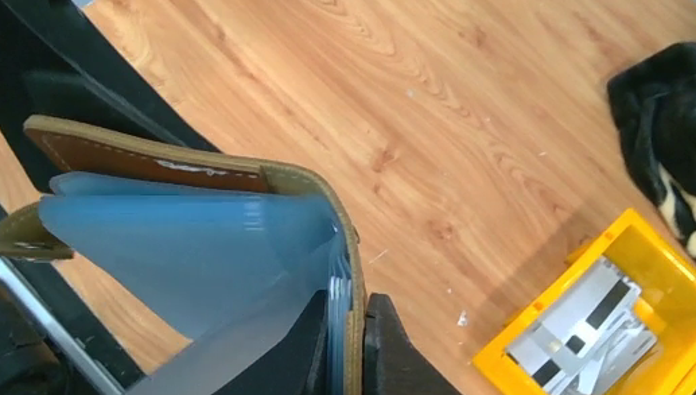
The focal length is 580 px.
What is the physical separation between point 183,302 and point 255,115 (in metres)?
0.427

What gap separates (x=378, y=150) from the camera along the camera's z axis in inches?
22.10

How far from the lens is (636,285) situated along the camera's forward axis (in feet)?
1.665

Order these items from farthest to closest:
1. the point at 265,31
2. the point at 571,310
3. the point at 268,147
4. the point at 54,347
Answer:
the point at 265,31 → the point at 268,147 → the point at 571,310 → the point at 54,347

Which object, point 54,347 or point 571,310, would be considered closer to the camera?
point 54,347

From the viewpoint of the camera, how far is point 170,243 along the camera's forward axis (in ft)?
0.436

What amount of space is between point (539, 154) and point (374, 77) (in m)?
0.182

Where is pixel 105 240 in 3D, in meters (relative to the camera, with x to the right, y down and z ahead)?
(-0.056, 0.010, 0.136)

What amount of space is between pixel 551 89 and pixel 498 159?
0.345 ft

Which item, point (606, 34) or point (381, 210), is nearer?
point (381, 210)

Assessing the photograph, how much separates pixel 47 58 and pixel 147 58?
47.9 centimetres

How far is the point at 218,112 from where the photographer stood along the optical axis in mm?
565

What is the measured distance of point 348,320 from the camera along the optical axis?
0.109m

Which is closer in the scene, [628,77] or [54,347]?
[54,347]

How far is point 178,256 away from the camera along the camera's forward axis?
13.7 cm

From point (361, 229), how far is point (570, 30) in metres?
0.331

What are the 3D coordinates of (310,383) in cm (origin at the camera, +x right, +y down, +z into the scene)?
(-0.6, 2.8, 8.6)

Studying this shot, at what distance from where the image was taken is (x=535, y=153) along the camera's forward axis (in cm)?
57.2

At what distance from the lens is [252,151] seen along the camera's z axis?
1.812 ft

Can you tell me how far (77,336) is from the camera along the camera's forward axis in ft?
1.598

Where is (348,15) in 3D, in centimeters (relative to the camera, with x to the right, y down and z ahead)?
(0.1, -18.9, 61.7)

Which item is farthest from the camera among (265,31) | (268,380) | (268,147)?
(265,31)

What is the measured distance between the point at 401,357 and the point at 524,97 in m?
0.543
